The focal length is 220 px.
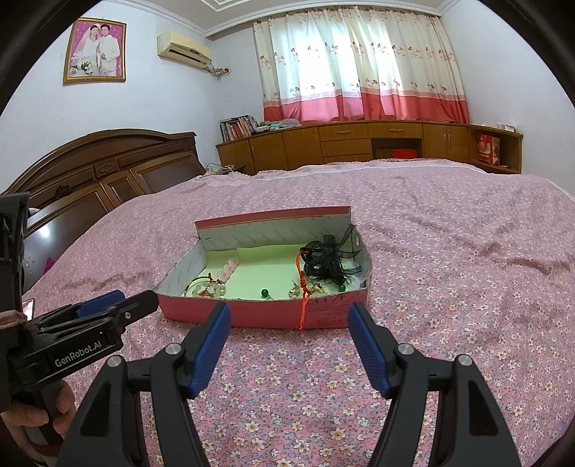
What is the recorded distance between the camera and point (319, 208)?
314mm

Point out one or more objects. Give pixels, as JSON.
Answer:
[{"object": "red cord", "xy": [304, 304]}]

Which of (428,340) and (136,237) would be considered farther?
(136,237)

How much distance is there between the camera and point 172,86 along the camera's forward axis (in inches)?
51.77

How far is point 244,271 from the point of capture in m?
0.347

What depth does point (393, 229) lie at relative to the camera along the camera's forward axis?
0.351 m

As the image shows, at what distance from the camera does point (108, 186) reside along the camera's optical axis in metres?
0.853

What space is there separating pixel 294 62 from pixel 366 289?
2649 millimetres

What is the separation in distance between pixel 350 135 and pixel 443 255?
6.526ft

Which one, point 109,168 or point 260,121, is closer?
point 109,168

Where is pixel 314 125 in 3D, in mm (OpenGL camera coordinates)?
(256, 1203, -1871)

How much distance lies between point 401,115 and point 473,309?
2.532 meters

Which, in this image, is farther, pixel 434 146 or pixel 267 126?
pixel 267 126

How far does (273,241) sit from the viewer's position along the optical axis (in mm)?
360

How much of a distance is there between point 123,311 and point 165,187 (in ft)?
4.603

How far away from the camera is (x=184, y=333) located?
247mm

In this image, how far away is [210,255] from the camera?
391 mm

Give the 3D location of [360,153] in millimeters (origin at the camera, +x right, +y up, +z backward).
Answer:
(712, 939, -1926)
